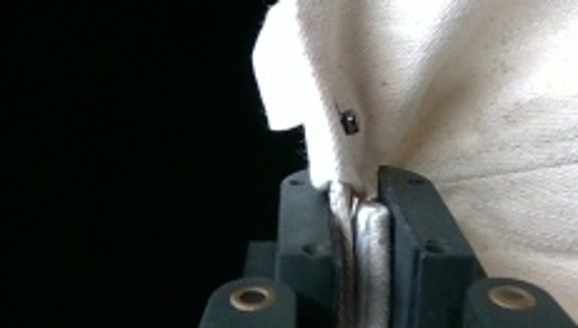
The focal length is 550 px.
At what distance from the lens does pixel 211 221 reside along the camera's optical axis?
4.122 feet

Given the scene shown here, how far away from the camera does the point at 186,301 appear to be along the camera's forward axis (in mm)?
1247

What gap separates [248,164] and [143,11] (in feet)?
1.33

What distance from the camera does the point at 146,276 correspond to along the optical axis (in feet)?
3.98

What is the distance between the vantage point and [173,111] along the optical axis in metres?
1.22

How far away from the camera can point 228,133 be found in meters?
1.26

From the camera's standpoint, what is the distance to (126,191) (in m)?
1.19

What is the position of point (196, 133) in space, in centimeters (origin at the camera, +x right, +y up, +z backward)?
(-20.7, 6.7, -123.5)

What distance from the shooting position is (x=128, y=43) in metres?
1.17

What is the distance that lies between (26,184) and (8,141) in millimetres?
91

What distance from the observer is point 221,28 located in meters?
1.24

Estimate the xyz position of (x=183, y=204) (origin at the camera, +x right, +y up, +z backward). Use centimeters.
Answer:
(-23.5, -9.1, -123.3)

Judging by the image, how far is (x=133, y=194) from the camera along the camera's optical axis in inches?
47.07

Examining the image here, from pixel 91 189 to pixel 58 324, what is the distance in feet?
0.97

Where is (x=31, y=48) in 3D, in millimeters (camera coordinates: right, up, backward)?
(-513, 229, -1104)
